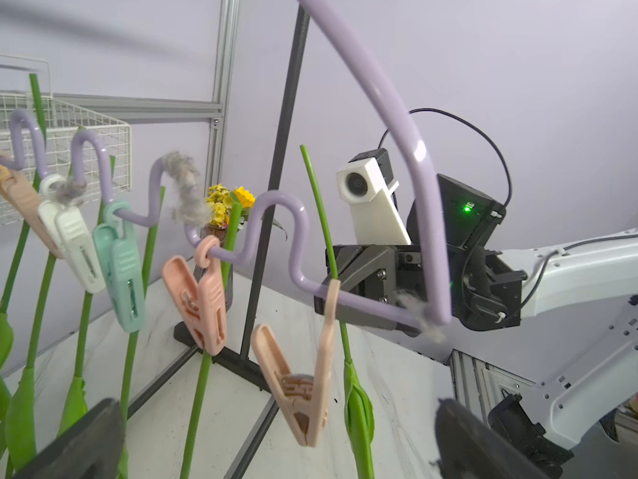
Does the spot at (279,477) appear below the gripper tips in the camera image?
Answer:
Yes.
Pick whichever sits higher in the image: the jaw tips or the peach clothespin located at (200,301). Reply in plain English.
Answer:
The peach clothespin located at (200,301) is higher in the image.
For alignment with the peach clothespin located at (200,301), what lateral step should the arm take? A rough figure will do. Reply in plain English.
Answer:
Measured left/right from the fingertips, the peach clothespin located at (200,301) sits 0.04 m left.
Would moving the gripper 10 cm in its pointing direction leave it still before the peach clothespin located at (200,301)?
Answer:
No.
